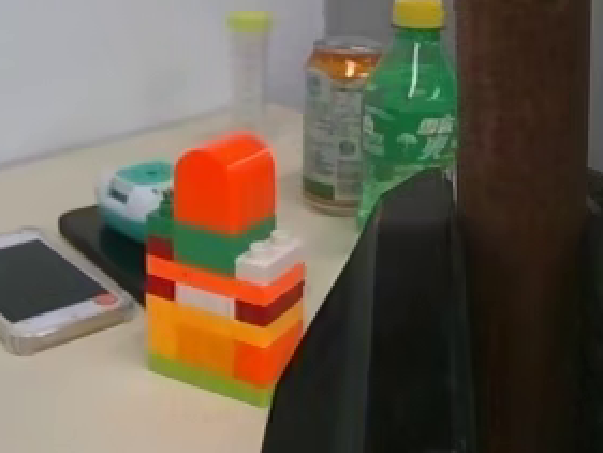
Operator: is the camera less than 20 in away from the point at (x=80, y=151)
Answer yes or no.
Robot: No
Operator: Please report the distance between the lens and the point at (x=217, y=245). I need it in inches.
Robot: 14.6 in
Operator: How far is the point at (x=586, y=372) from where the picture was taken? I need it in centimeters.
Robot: 7.6 cm
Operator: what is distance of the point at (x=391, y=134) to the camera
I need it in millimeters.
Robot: 481 mm
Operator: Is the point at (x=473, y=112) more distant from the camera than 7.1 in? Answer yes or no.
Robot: No
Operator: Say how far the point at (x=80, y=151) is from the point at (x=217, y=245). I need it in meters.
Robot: 0.386 m
